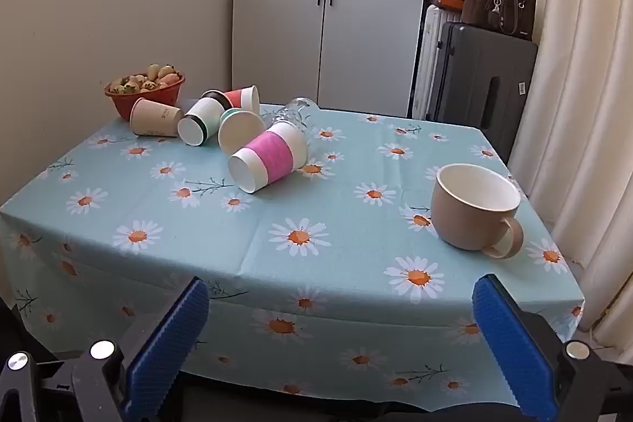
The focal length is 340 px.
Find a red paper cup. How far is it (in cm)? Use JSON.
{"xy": [243, 97], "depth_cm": 59.0}
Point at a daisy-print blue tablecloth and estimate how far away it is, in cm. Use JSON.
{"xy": [253, 240], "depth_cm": 35.5}
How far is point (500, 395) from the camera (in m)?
0.349
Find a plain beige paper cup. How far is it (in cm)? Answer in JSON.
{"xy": [153, 118], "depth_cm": 52.6}
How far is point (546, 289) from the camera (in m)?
0.311
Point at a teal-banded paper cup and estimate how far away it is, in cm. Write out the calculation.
Pixel: (239, 128)
Endpoints: (218, 142), (255, 113)
Apparent size = sqrt((255 - 218)^2 + (142 - 113)^2) = 47 px
Real size ≈ 7.0 cm
Distance = focal length * real size / apparent size = 340 * 7.0 / 47 = 50.6 cm
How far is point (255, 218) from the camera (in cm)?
38.6
